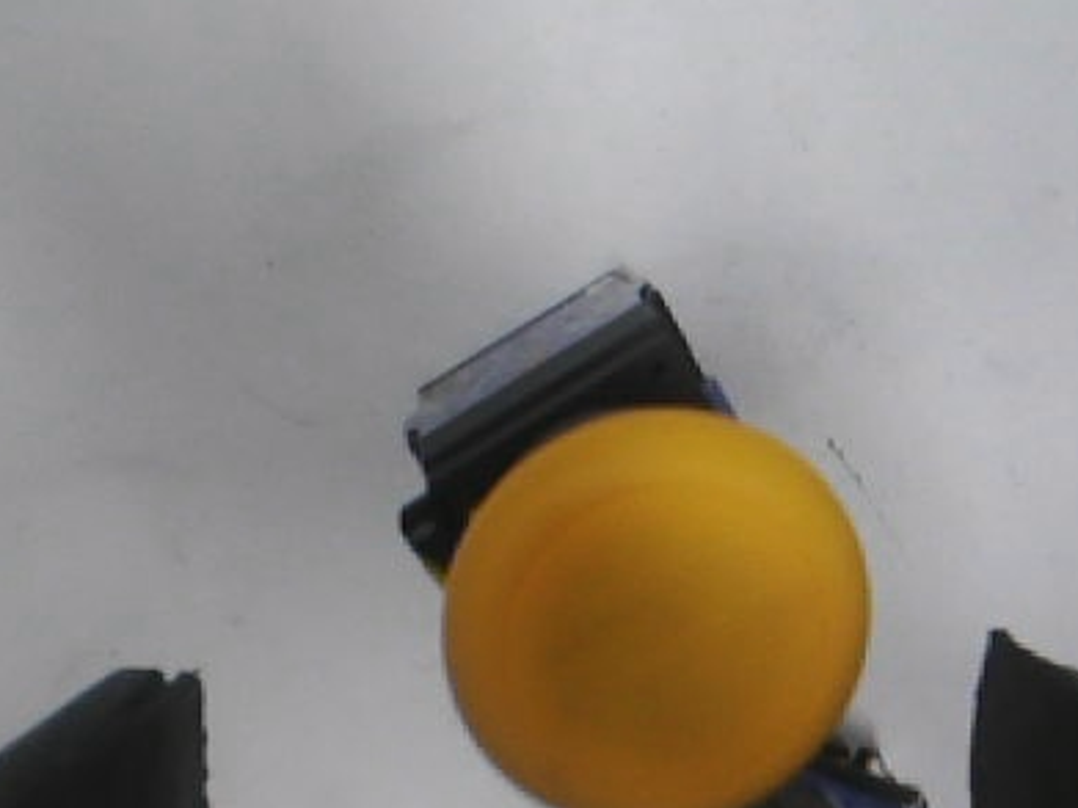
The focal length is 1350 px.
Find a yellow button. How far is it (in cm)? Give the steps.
Location: (660, 608)
Edge pixels: (445, 619), (867, 619)
Size in pixels = 867 - 445 = 422 px
Real size: about 3.7 cm
Depth = focal length * real size / size in pixels = 1350 * 3.7 / 422 = 11.8 cm
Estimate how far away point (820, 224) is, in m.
0.188
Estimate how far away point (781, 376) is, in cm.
19.3
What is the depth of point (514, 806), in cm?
20.4
